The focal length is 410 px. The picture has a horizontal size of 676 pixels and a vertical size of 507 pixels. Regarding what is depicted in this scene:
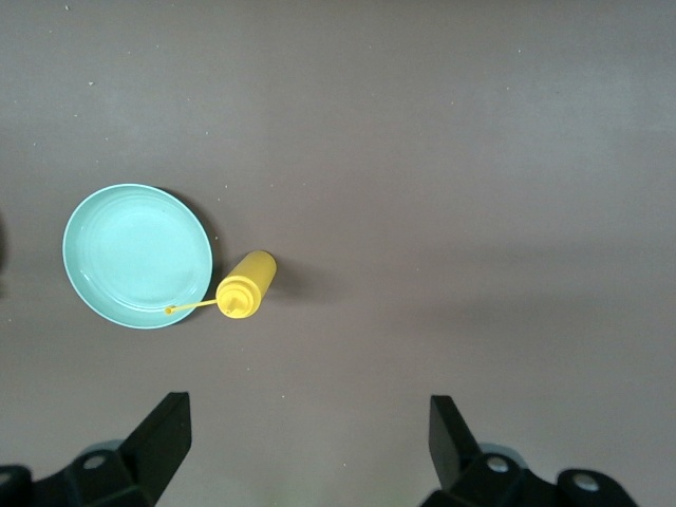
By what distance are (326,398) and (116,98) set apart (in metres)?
0.504

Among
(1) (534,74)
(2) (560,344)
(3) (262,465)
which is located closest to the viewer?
(1) (534,74)

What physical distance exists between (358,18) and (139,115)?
0.304 metres

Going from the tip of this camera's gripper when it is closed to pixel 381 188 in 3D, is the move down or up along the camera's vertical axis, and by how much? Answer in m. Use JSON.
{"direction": "up", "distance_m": 0.149}

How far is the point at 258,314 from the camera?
0.585 meters

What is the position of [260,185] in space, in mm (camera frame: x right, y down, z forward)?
(-107, -93, 545)

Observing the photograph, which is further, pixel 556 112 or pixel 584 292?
pixel 584 292

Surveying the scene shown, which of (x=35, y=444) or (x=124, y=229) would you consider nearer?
(x=124, y=229)

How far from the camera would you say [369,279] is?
1.879ft

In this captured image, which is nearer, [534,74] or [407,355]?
[534,74]

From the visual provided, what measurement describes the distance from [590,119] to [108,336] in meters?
0.731

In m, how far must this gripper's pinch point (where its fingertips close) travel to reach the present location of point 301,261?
0.409

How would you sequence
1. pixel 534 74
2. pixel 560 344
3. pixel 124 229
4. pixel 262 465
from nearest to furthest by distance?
pixel 534 74, pixel 124 229, pixel 560 344, pixel 262 465

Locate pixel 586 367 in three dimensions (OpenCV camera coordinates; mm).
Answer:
(366, 167, 604)

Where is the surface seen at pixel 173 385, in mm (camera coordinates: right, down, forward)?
(-250, 194, 609)

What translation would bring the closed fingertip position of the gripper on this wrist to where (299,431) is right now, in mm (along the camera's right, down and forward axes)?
(-53, 211, 463)

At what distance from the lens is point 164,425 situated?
12.7 cm

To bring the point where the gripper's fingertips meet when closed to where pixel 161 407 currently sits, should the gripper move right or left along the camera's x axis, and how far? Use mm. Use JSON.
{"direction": "left", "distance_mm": 49}

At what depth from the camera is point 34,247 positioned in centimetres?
56.2

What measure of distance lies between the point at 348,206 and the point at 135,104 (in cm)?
30.4

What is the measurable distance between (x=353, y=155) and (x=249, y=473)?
0.514 m

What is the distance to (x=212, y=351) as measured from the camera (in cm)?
59.7

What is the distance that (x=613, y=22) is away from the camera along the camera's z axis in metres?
0.505

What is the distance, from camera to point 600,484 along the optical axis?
9.3 centimetres

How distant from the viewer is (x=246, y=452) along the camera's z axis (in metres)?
0.634

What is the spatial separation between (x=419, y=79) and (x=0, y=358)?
0.714m

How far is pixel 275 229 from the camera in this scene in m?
0.558
